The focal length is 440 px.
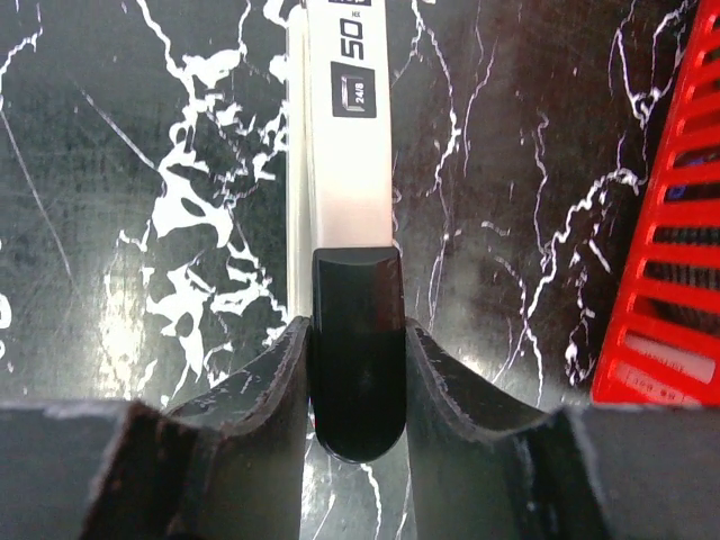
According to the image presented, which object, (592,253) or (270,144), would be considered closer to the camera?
(270,144)

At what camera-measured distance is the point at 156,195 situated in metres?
0.155

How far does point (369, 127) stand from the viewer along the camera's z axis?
0.139 metres

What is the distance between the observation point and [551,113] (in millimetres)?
182

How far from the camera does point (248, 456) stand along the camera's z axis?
6.5 cm

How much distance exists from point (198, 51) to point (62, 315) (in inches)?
4.09

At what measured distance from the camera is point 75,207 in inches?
5.89

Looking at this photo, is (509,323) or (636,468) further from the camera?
(509,323)

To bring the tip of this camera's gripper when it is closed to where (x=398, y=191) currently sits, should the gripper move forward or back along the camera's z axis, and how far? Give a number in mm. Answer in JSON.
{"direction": "forward", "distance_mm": 23}

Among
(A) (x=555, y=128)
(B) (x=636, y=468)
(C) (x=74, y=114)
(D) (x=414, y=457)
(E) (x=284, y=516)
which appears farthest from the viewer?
(A) (x=555, y=128)

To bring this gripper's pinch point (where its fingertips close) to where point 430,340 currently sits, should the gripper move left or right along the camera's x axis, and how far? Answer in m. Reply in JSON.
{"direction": "right", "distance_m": 0.020}

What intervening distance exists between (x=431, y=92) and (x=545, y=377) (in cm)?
13.1

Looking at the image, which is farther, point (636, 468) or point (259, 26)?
point (259, 26)

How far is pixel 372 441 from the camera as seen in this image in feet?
0.438

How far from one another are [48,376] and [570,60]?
0.771 ft

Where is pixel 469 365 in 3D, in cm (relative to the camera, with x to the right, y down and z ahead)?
(4.5, 3.8, 18.7)

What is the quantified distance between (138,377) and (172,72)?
10.9 cm

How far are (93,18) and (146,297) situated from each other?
9.5 cm

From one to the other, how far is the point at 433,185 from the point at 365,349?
78 mm

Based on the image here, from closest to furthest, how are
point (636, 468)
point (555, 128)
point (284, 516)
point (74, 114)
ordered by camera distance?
point (636, 468)
point (284, 516)
point (74, 114)
point (555, 128)

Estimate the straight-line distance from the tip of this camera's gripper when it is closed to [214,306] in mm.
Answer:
56

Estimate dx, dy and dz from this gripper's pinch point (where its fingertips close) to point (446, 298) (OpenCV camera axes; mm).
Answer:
(35, -10, 32)

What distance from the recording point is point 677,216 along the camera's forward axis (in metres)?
0.164

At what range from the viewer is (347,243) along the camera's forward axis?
0.137m

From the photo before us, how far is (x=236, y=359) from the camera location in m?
0.167

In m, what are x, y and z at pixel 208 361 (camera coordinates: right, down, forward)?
(-0.058, 0.033, 0.164)

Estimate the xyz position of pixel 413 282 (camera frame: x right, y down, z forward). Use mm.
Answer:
(20, 3, 178)
